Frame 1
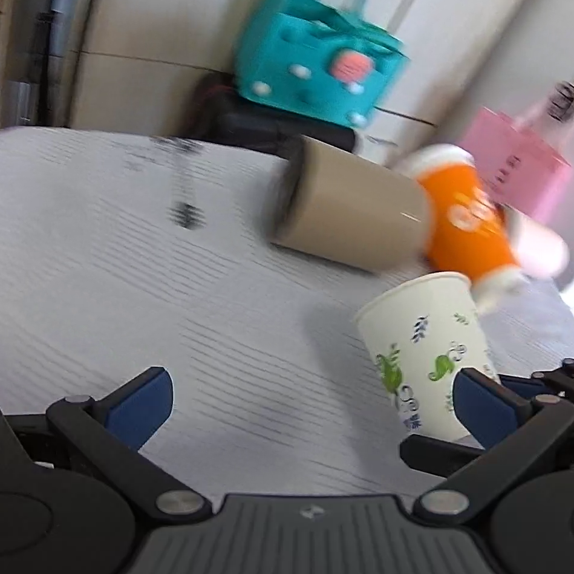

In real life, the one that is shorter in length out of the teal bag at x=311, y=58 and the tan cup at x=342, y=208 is the tan cup.
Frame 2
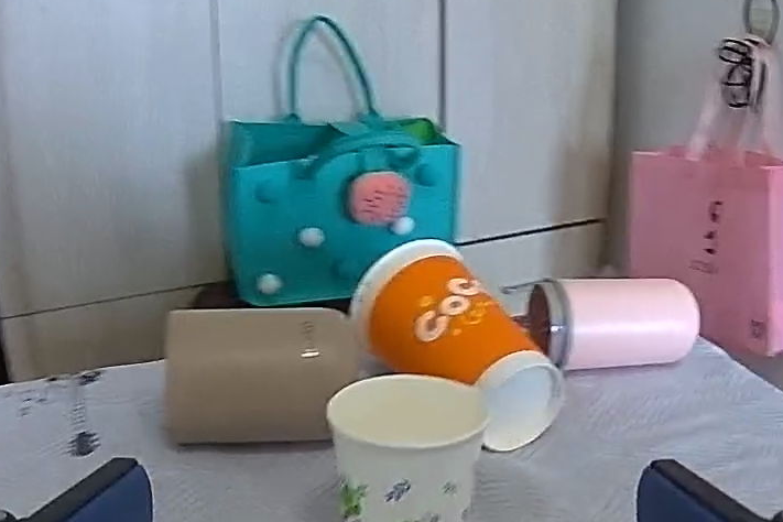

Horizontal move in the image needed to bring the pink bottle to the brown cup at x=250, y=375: left.
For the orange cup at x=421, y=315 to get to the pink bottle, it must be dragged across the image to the right.
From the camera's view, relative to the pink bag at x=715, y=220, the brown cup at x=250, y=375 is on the left.
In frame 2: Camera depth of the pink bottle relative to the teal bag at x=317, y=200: closer.
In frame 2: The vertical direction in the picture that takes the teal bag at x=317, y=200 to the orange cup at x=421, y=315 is down.
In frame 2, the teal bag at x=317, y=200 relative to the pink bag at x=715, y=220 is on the left.
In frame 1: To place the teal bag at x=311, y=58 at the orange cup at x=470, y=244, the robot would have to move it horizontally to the right in the image.
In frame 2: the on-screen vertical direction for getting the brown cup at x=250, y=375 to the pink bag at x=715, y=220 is up
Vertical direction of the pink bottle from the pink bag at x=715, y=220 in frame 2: down
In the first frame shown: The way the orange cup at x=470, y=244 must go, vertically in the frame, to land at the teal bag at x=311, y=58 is up.
